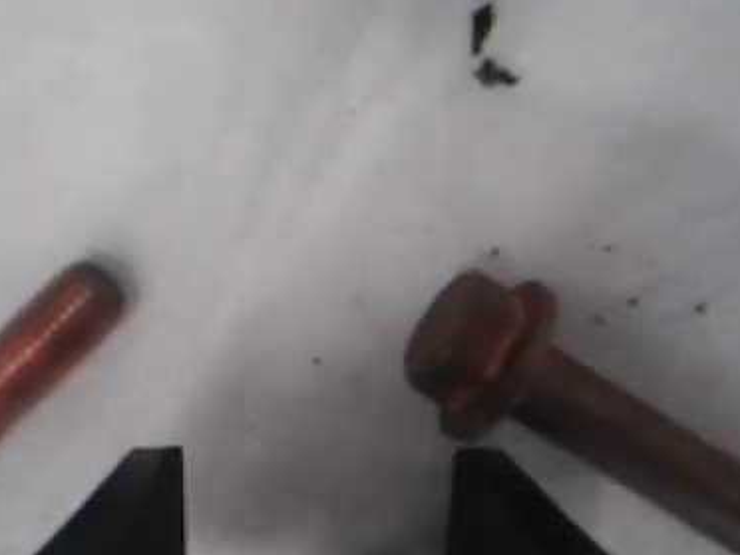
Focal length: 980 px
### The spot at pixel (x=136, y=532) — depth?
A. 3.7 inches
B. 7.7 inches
A.

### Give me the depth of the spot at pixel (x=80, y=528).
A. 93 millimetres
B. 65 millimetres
A.

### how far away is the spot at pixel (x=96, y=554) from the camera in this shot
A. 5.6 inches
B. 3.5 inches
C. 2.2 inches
B.

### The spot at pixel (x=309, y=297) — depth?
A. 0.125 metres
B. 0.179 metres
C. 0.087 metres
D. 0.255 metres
A.

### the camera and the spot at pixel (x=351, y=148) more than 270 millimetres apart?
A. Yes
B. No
B.

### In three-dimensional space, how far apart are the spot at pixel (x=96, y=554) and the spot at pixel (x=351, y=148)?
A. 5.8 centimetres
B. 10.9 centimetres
A.

